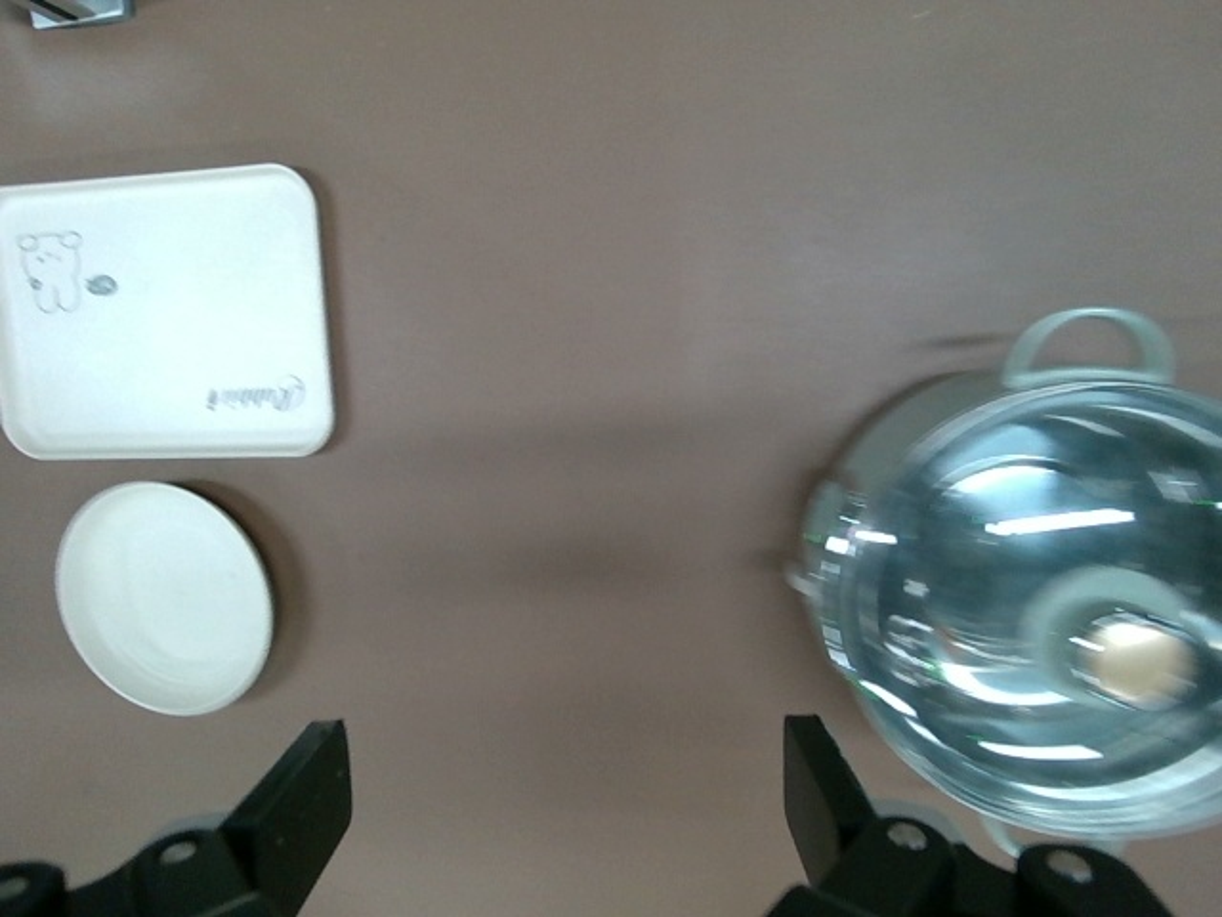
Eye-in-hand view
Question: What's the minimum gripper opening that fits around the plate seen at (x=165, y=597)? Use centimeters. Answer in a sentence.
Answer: Edge to edge, the plate seen at (x=165, y=597) spans 20.6 cm.

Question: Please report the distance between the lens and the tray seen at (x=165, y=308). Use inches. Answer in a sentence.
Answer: The depth of the tray seen at (x=165, y=308) is 23.2 in.

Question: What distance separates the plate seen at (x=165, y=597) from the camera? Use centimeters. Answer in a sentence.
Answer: The range from the camera to the plate seen at (x=165, y=597) is 63.2 cm.

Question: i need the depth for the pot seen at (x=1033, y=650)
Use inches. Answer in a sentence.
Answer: Measured from the camera, the pot seen at (x=1033, y=650) is 13.6 in away.

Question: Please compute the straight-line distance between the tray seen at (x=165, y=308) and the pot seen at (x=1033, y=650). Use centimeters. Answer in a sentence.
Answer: The straight-line distance between the tray seen at (x=165, y=308) and the pot seen at (x=1033, y=650) is 64.5 cm.

